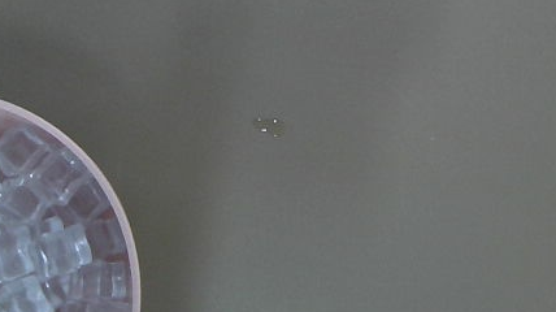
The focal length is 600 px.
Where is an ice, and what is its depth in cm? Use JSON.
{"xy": [65, 248], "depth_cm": 32.2}
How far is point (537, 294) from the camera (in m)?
0.396
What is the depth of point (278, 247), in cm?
38.6
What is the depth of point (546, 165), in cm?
40.6
